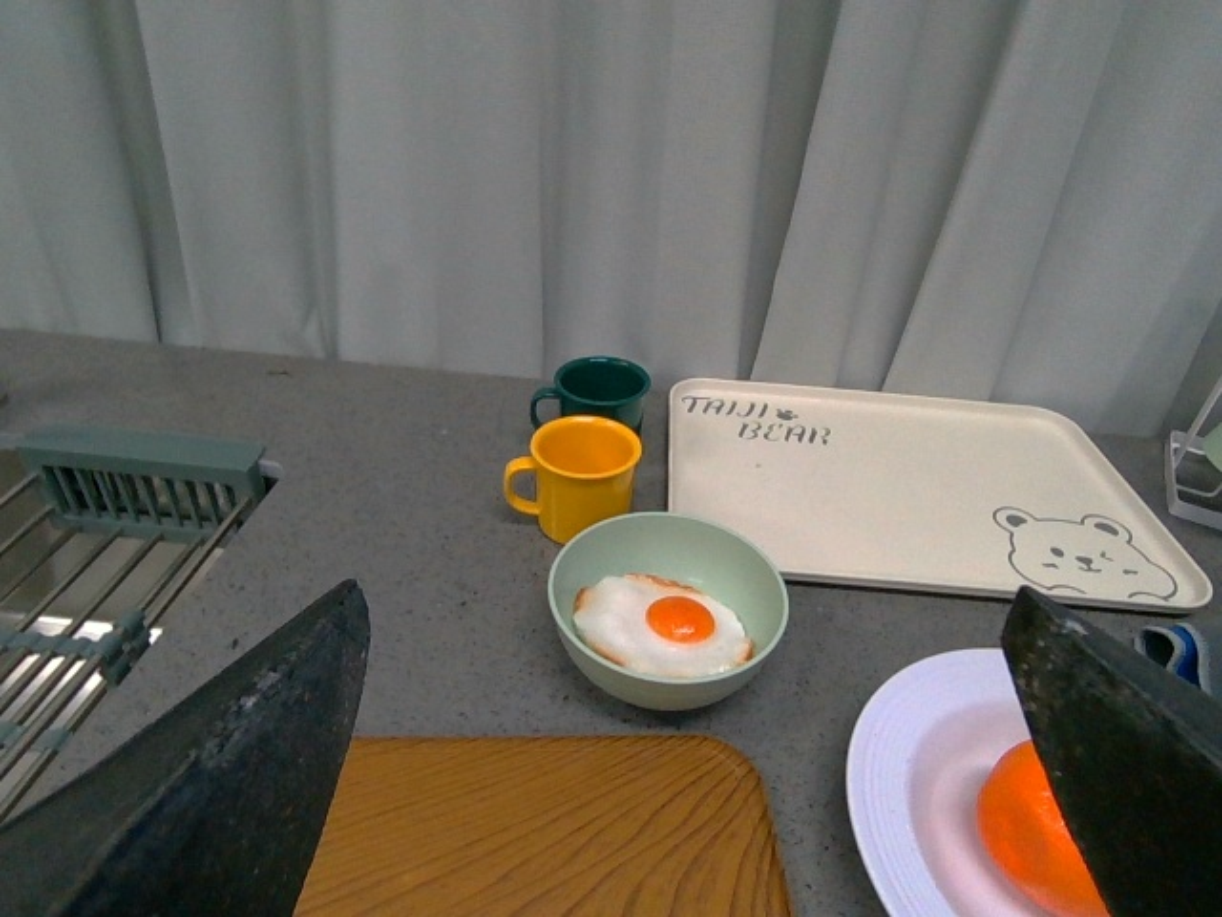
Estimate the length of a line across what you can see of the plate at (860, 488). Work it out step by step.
Real size ≈ 38.4 cm
Edge pixels: (669, 471), (1154, 515)
Apparent size = √((1154 - 669)² + (515 - 471)²) = 487 px
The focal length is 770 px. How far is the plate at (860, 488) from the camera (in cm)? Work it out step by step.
Depth = focal length × real size / apparent size = 770 × 38.4 / 487 = 60.7 cm
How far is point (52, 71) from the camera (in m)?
0.638
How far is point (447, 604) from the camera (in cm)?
48.6
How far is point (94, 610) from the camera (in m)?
0.552
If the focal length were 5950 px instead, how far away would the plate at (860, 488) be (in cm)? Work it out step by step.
Depth = focal length × real size / apparent size = 5950 × 38.4 / 487 = 469.2 cm
